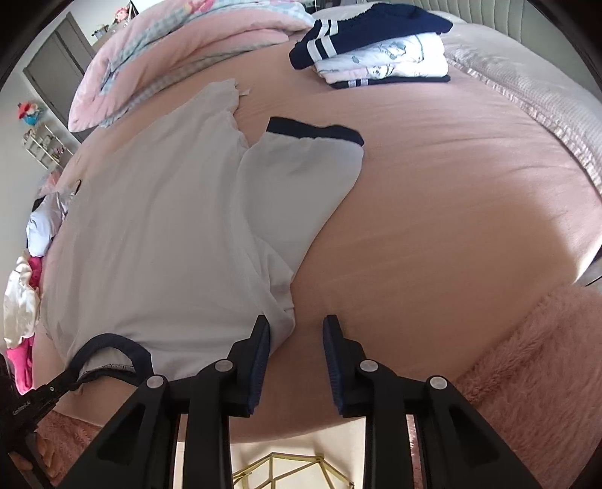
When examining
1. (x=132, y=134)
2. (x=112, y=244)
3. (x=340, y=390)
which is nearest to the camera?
(x=340, y=390)

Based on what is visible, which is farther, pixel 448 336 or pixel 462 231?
pixel 462 231

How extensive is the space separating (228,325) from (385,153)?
17.1 cm

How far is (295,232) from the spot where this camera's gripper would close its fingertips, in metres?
0.058

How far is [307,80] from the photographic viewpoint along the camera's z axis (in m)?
0.259

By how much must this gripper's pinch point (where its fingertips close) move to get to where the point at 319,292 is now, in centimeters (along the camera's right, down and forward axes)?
(0.9, -1.9, 0.1)

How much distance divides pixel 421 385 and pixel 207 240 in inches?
6.13

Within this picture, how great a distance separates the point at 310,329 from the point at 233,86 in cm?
38.1

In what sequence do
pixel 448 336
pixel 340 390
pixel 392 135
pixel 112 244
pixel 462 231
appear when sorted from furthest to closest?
pixel 112 244
pixel 392 135
pixel 462 231
pixel 448 336
pixel 340 390

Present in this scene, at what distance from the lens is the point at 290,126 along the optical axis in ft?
0.532

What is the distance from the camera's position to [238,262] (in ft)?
0.471

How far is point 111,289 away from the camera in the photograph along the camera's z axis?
0.172 m

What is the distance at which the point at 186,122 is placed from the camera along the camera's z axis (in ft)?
0.881

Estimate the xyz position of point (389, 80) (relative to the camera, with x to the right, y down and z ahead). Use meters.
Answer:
(0.114, -0.234, 0.214)

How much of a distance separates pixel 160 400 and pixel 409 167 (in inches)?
7.77

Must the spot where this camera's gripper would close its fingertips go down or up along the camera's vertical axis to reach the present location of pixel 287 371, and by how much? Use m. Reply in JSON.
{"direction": "down", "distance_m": 0.023}

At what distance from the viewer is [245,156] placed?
17.0 centimetres

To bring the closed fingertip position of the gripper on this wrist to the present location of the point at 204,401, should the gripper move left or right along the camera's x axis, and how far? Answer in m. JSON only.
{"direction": "left", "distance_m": 0.030}

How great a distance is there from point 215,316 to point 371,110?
23.5cm

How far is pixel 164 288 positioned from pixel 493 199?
258 mm

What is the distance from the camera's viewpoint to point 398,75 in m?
0.206

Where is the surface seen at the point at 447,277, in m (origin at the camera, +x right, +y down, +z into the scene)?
(0.085, 0.009, 0.115)

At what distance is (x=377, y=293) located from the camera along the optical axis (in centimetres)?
12.2

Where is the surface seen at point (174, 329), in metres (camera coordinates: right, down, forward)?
(-0.087, 0.047, 0.138)

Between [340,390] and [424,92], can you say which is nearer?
[340,390]

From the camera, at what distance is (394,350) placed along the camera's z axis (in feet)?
0.354

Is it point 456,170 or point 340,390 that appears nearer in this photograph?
point 340,390
